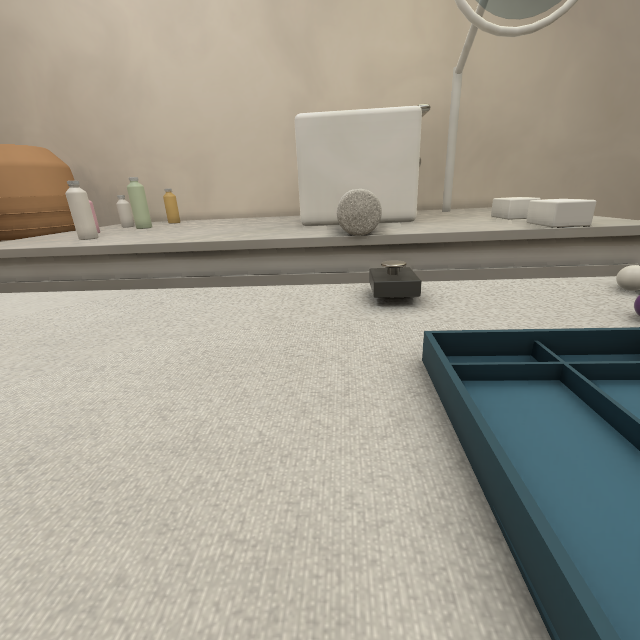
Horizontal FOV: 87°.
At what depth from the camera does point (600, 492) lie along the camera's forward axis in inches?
6.20

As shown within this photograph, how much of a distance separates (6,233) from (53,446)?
159.9 cm

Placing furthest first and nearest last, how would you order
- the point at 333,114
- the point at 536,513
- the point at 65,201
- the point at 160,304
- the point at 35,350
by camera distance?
1. the point at 65,201
2. the point at 333,114
3. the point at 160,304
4. the point at 35,350
5. the point at 536,513

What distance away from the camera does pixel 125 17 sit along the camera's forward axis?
1433 millimetres

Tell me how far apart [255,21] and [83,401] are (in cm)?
174.2

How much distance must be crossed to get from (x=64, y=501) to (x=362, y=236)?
0.775m

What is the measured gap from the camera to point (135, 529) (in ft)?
0.515

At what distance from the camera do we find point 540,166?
1.532 meters

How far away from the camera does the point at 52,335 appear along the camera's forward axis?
1.293 ft

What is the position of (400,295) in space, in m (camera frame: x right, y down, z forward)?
(0.103, -0.031, 0.432)

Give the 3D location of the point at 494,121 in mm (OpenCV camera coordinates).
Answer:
(765, -870, 1482)

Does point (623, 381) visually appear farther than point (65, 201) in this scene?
No

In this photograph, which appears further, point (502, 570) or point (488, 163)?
point (488, 163)

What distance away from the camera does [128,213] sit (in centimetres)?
143.7

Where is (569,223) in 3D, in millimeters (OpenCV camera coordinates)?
(597, -231, 810)

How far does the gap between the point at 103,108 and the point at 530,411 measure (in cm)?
204.2

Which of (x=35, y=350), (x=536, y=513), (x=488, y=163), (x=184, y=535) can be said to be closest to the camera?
(x=536, y=513)

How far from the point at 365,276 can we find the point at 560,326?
56.7 cm

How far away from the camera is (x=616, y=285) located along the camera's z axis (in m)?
0.477

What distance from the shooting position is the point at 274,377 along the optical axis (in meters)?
0.281

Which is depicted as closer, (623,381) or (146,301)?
(623,381)

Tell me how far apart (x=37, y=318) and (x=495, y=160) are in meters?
1.753

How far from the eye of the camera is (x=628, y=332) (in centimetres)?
27.2
